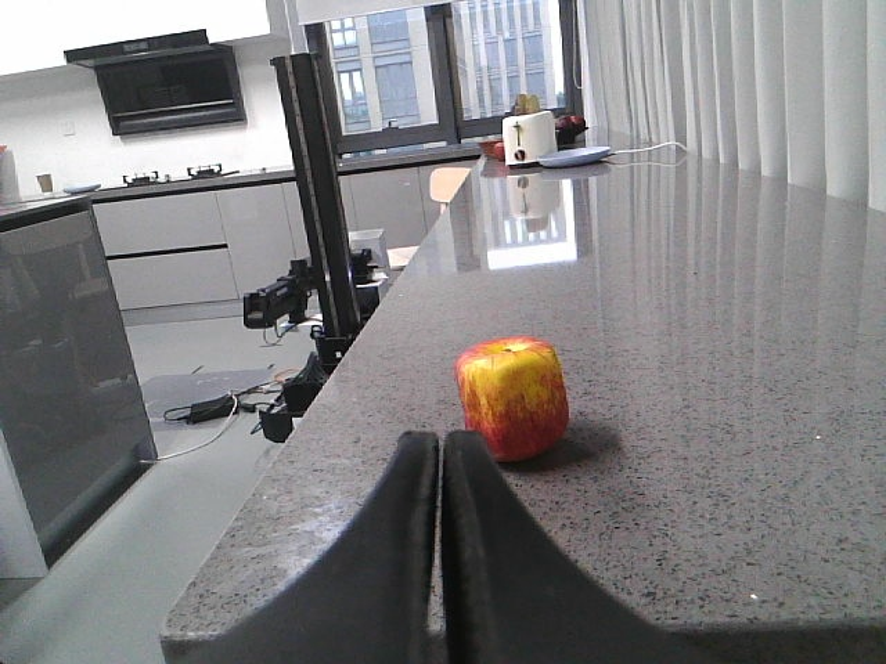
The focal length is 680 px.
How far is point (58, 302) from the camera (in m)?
2.005
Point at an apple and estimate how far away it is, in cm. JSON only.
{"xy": [512, 390], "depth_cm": 37.4}
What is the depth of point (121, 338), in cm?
229.8
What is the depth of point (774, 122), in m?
1.316
